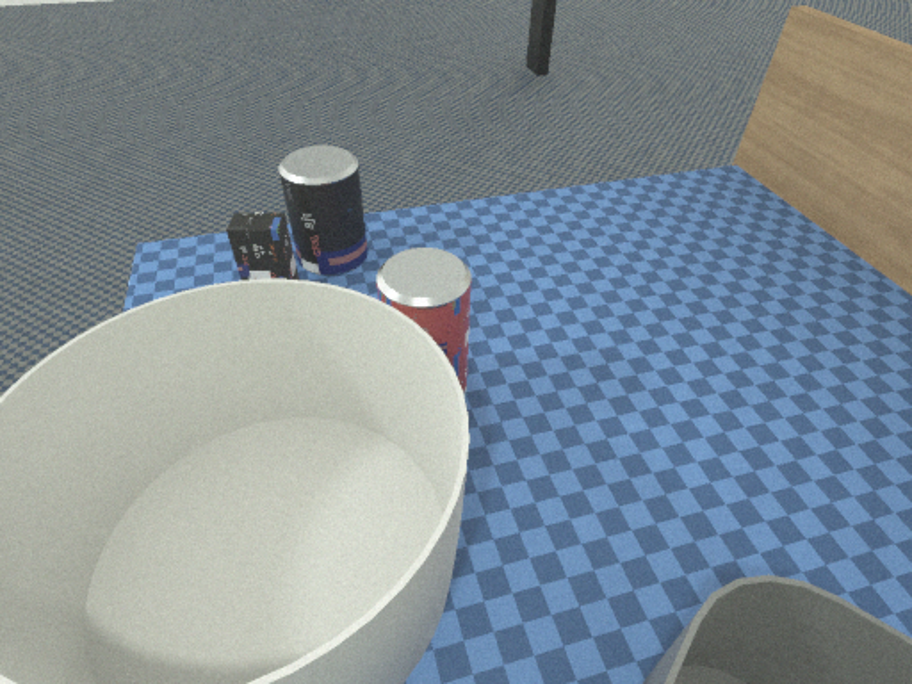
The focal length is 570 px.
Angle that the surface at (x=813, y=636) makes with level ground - 90°
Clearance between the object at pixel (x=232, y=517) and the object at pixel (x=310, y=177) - 176 millimetres
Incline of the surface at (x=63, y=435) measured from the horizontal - 87°
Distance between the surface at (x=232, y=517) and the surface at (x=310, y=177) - 297 millimetres
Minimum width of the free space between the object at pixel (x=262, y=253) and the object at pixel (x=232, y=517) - 140 millimetres
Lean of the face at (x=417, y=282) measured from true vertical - 90°
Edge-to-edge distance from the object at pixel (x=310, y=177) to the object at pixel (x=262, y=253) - 18 millimetres
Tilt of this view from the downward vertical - 46°
